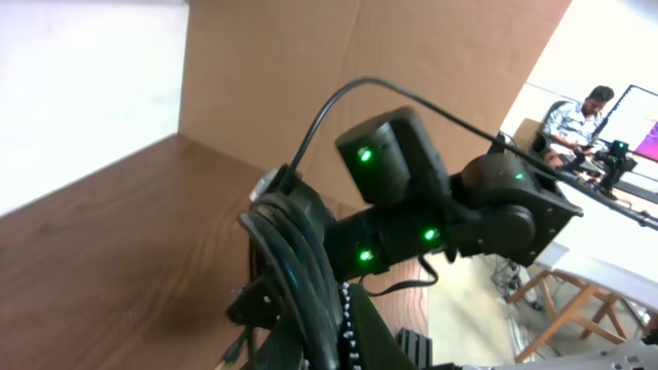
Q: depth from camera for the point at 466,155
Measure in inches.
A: The camera is 33.4 in from the point at 466,155.
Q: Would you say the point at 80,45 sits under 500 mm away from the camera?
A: no
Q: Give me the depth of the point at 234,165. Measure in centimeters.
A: I'd estimate 97.0 cm.
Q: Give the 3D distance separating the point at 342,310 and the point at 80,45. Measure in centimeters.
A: The distance is about 77.8 cm.
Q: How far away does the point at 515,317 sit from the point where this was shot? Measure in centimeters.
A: Looks like 217.6 cm.
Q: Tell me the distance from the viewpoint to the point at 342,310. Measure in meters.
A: The point at 342,310 sits about 0.080 m away.
